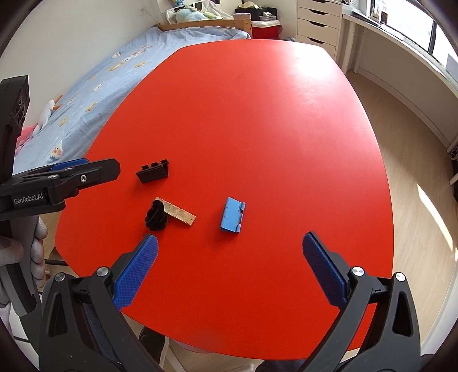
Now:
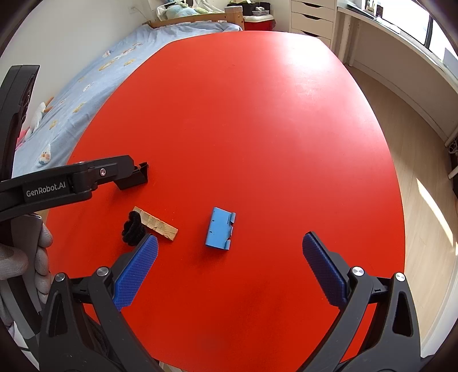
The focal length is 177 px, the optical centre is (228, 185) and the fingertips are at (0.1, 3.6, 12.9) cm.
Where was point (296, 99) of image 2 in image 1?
[299, 107]
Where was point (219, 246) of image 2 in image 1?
[232, 229]
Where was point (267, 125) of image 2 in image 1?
[273, 131]
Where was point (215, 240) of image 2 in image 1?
[228, 224]
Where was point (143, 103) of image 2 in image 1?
[159, 107]
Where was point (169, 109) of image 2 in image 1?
[184, 113]
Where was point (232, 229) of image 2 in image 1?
[243, 216]
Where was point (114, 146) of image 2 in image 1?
[133, 144]
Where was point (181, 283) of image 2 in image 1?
[197, 262]
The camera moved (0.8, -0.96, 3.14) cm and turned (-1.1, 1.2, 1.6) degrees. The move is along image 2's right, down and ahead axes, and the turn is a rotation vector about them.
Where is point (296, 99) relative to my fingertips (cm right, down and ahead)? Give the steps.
Same point in image 1: (299, 107)
Lens distortion: too large to triangulate
Depth by eye ≈ 21.1 cm
Right of the camera ≈ 9.3 cm
Down from the camera ≈ -12.0 cm
Offset = (right, down, depth) − fingertips = (9.3, -12.0, 21.1) − (0.1, 3.6, 12.9) = (9.2, -15.6, 8.2) cm
Would the fingertips close on that exact spot? no
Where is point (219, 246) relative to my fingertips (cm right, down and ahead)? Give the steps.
Same point in image 1: (232, 229)
Lens distortion: small
Without the rotation = (232, 229) rotated by (1.1, -1.2, -1.6) degrees = (229, 225)
Shift in y = 225 − 246 = -21 px
Pixels from centre = 225 − 185 = 40 px
Depth = (focal length × move down − pixels from centre × move ahead) / shift = (177 × (-0.96) − 40 × 3.14) / (-21) = (-169.92 − 125.6) / (-21) = -295.52 / (-21) = 14.1 cm
Right of the camera ≈ -0.7 cm
Down from the camera ≈ 5.1 cm
Offset = (right, down, depth) − fingertips = (-0.7, 5.1, 14.1) − (0.1, 3.6, 12.9) = (-0.8, 1.5, 1.2) cm
Would the fingertips close on that exact spot? maybe
